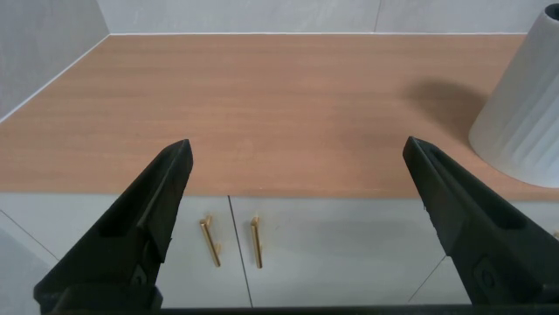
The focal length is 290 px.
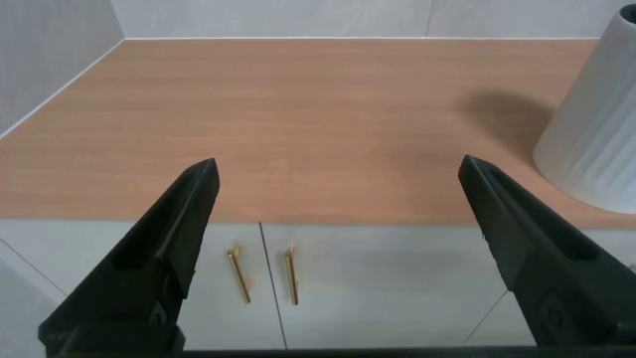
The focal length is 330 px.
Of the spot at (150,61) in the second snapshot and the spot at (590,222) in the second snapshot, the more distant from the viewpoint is the spot at (150,61) in the second snapshot.
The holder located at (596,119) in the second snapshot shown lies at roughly 0.370 metres from the camera.
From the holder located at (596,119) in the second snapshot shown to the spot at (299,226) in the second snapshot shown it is 0.371 metres.
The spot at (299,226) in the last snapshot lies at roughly 0.409 metres from the camera.
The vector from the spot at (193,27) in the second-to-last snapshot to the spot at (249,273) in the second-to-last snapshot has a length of 0.701 metres.
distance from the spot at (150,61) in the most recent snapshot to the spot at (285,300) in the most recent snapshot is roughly 0.614 metres
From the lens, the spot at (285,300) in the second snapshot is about 0.606 metres away.
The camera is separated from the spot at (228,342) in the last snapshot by 0.823 metres.
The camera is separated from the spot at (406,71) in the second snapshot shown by 0.703 metres.
